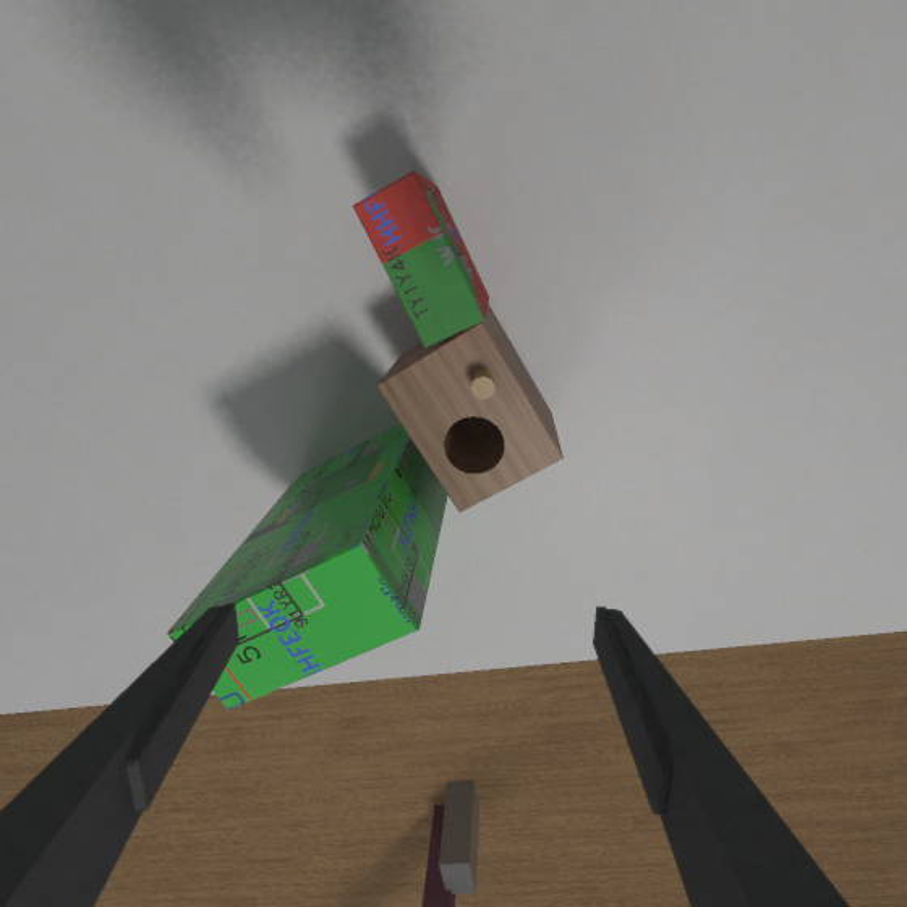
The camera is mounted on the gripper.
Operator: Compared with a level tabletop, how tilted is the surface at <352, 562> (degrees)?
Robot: 0
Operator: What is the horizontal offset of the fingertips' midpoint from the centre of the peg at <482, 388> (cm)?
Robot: 0.7
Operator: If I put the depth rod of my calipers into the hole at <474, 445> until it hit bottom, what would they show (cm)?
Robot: 5.0
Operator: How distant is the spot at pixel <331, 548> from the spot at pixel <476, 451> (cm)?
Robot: 11.5
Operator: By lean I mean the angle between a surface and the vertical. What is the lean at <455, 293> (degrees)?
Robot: 90
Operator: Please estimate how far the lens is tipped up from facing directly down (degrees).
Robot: 21
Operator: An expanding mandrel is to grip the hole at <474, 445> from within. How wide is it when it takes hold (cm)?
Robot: 2.8
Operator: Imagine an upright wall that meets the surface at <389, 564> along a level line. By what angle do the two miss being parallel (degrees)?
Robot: 0
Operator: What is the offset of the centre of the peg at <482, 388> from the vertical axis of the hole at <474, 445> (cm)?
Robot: 3.0
